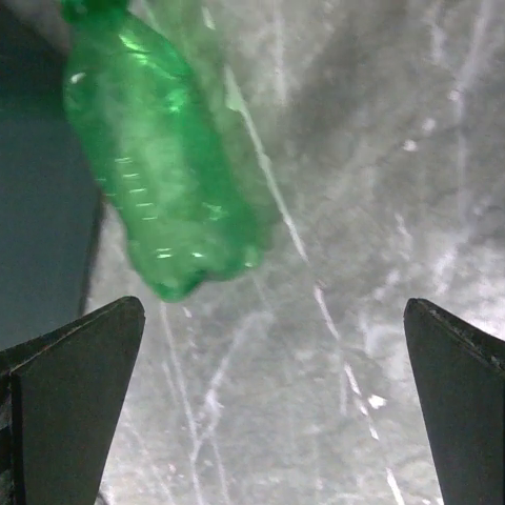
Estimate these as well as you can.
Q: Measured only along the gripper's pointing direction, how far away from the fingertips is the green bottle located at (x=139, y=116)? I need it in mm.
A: About 93 millimetres
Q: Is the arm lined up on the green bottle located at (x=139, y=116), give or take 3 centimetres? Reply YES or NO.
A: NO
